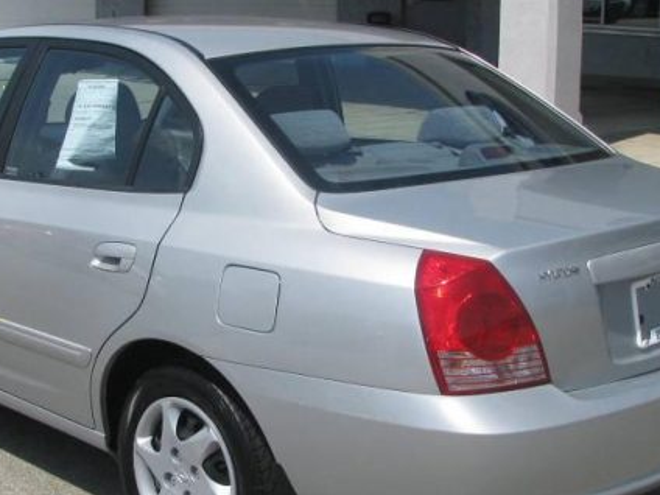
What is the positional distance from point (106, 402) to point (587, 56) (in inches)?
629

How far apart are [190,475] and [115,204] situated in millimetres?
903

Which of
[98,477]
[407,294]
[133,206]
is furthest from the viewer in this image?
[98,477]

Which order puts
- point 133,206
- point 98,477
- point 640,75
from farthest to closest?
point 640,75 → point 98,477 → point 133,206

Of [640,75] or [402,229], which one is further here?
[640,75]

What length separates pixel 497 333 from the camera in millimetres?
3331

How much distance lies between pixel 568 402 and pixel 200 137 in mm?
1392

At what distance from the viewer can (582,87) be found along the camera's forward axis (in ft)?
57.6

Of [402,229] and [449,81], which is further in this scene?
[449,81]

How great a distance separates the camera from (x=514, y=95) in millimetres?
4847

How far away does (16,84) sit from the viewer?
4740mm

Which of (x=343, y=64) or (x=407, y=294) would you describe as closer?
(x=407, y=294)

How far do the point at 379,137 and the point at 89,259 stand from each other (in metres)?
1.02

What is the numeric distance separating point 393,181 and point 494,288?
678 millimetres

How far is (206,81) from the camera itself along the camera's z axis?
4.05 m

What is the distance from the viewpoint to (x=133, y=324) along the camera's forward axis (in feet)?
12.8

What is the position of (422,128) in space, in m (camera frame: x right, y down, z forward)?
(0.31, -0.40, 4.37)

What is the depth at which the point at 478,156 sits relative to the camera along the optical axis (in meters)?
4.26

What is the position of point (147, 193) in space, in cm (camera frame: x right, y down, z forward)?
(-58, -17, 406)

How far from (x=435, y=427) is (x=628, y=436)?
0.58 meters

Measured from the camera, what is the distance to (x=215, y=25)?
15.3ft

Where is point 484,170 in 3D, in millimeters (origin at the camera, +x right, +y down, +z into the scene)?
(495, -246, 4137)

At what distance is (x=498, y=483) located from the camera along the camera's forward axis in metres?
3.30
